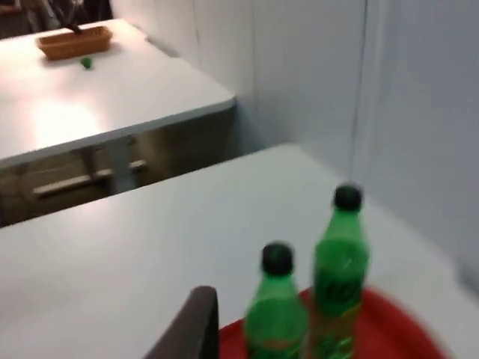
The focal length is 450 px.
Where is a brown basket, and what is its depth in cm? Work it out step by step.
Position in the image: (73, 42)
Edges: (42, 50), (110, 37)
Size in the image = √((110 - 42)² + (50 - 37)²) = 69 px
Real size ≈ 26.5 cm
Distance from the camera = focal length × real size / size in the image = 450 × 26.5 / 69 = 172.8 cm
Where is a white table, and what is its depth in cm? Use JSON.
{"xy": [150, 247], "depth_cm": 80.1}
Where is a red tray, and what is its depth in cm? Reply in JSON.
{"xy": [397, 329], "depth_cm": 61.6}
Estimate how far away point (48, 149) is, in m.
1.163
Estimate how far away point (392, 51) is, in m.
0.716
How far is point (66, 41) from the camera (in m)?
1.821
